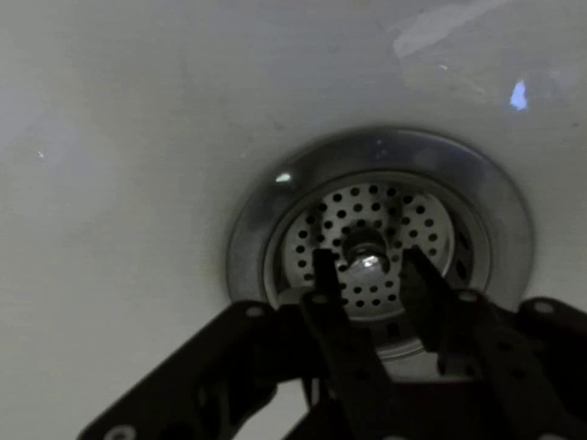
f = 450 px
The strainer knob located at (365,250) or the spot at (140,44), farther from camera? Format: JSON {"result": "strainer knob located at (365,250)"}
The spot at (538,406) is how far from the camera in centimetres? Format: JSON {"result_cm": 7.7}
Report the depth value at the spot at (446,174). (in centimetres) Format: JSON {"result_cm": 14.9}
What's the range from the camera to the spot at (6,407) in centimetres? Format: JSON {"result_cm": 19.1}
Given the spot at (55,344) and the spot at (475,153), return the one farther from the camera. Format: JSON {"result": "spot at (55,344)"}
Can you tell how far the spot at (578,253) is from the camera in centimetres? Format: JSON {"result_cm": 16.3}
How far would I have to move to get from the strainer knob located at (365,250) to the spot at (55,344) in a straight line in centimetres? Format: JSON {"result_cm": 12.8}
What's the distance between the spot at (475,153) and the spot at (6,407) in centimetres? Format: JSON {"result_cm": 21.3}
